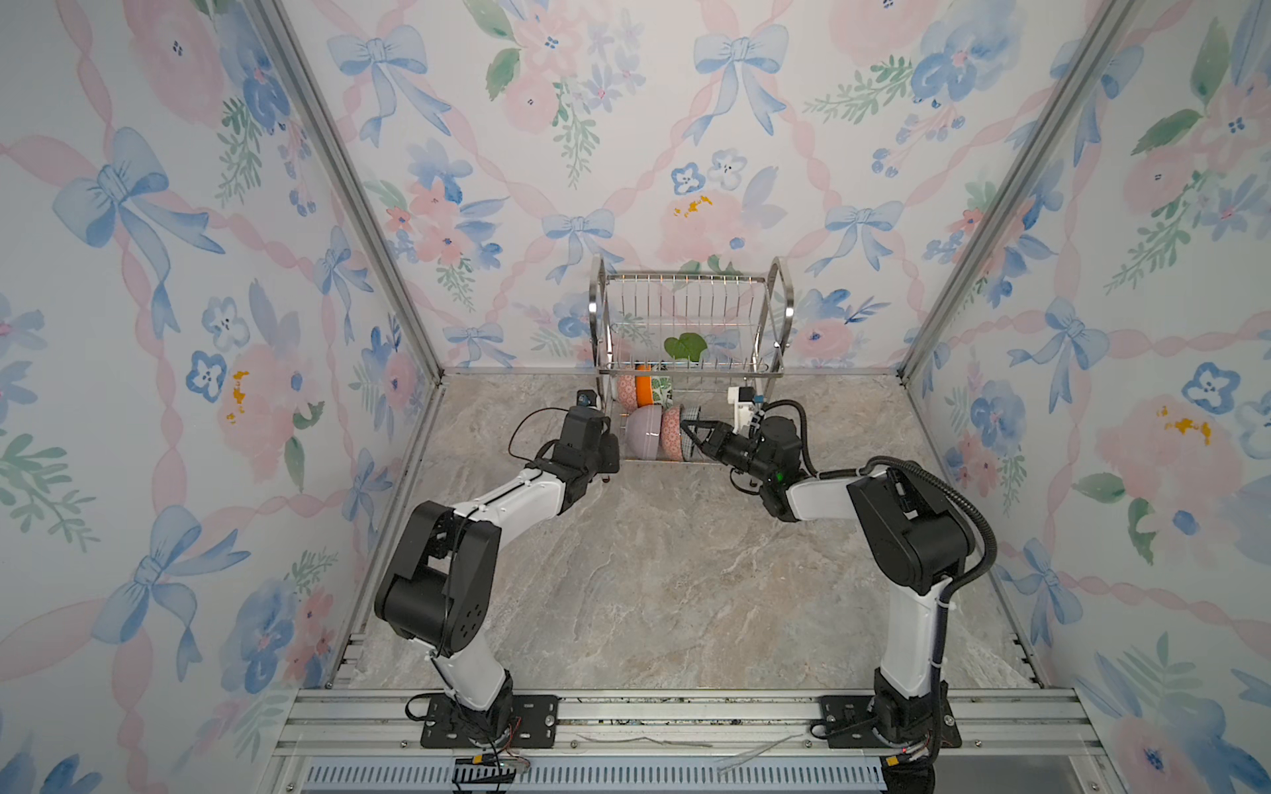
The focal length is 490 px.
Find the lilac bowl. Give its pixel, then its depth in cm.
(644, 427), 94.2 cm
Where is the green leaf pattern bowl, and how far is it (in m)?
(663, 388), 1.117 m
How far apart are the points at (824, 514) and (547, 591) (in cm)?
49.6
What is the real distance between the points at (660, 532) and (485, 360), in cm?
63.7
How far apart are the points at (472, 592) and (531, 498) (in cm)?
14.6
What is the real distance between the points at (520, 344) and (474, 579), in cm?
82.7
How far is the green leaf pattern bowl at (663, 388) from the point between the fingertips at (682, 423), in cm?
19.5
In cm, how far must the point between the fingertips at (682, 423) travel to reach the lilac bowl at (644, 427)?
7.3
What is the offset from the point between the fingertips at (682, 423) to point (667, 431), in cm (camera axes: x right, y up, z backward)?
-2.9, -1.5, -0.3
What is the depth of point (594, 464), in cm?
79.9
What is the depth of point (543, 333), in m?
1.18
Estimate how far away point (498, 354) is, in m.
1.23
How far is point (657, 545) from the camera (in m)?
0.94
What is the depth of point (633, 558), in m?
0.93
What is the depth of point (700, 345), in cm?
88.9
